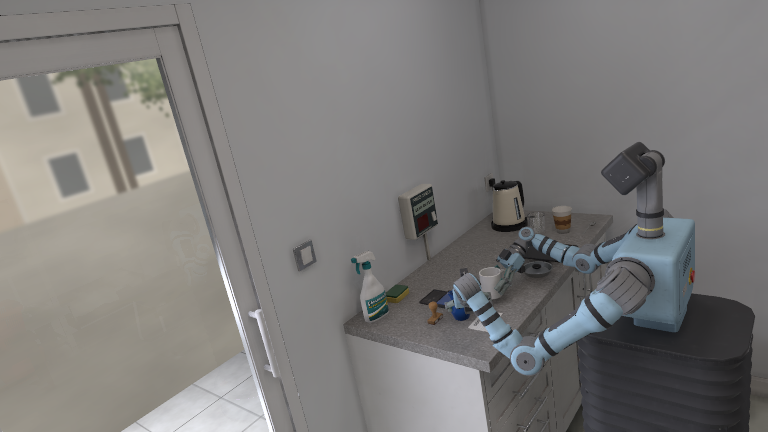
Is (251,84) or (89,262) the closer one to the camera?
(251,84)

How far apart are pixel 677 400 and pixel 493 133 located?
1766 millimetres

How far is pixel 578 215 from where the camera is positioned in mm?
2585

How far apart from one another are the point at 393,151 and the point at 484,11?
1017mm

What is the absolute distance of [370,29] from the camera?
2.007 m

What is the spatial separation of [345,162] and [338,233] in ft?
0.876

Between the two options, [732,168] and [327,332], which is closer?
[327,332]

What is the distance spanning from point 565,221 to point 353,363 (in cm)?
115.4

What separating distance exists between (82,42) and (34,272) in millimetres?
1976

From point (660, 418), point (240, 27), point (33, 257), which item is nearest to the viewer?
point (660, 418)

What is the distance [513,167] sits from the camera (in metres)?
2.839

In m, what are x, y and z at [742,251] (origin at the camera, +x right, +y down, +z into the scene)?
(1.590, 0.157, 2.298)

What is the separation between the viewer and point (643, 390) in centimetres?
138.5

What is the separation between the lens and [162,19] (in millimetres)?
1370

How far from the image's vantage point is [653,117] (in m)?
2.327

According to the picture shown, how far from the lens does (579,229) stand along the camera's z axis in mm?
2419

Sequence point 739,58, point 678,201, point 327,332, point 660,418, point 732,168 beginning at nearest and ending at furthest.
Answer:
point 660,418 → point 327,332 → point 739,58 → point 732,168 → point 678,201

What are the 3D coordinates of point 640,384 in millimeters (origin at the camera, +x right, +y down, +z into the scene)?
(689, 453, 1392)

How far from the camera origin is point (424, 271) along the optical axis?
229.2 centimetres

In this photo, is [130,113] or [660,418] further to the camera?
[130,113]

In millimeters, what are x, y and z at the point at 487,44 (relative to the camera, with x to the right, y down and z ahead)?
(536, -888, 2683)

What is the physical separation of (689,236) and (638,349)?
0.327 metres

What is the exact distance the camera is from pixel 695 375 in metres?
1.283
